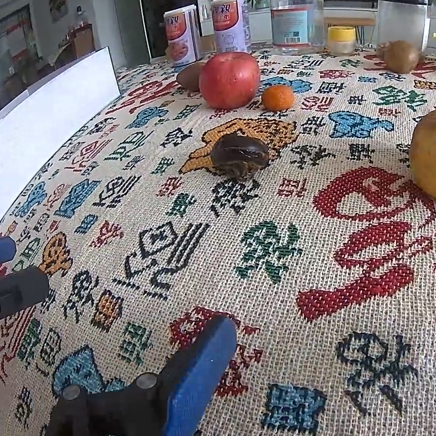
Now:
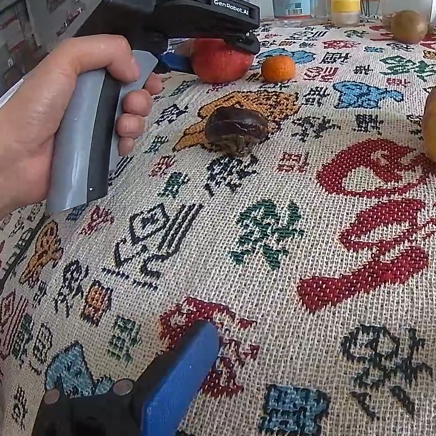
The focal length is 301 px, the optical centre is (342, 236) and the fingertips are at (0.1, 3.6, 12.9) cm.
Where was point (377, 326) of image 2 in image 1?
[367, 333]
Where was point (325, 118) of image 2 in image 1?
[321, 146]
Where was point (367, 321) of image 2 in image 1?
[359, 329]
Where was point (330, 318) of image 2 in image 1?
[325, 326]
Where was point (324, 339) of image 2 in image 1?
[321, 344]
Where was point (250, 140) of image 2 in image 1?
[252, 166]
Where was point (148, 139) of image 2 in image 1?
[155, 161]
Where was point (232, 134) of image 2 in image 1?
[237, 160]
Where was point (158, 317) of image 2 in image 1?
[168, 324]
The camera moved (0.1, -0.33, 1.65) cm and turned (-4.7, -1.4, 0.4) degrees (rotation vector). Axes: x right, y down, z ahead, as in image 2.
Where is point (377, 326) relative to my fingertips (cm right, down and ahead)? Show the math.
In image 1: (367, 333)
Lens distortion: small
Without the rotation = (367, 333) rotated by (4.7, 1.4, -0.4) degrees = (374, 306)
Parallax in y = 306 - 326 = -20 px
Pixels from centre = 306 - 236 = 70 px
Depth = (focal length * move down - pixels from centre * move ahead) / parallax = (301 * (-0.33) - 70 * 1.65) / (-20) = (-99.33 - 115.5) / (-20) = -214.83 / (-20) = 10.7 cm
Right of the camera ~ 1.3 cm
Down from the camera ~ 3.4 cm
From the fingertips = (right, down, depth) - fingertips = (1.3, 3.4, 10.7) - (0.1, 3.6, 12.9) = (1.2, -0.2, -2.2) cm
Between the fingers? yes
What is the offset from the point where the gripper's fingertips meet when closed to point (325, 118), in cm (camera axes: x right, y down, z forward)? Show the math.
In image 1: (321, 146)
Lens distortion: small
Without the rotation = (321, 146) rotated by (4.7, 1.4, -0.4) degrees = (327, 119)
Parallax in x = 327 - 325 = 2 px, too small to triangulate
Estimated depth ~ 20.1 cm
Right of the camera ~ -1.2 cm
Down from the camera ~ -8.4 cm
From the fingertips = (right, down, depth) - fingertips = (-1.2, -8.4, 20.1) - (0.1, 3.6, 12.9) = (-1.3, -12.0, 7.2) cm
Between the fingers? no
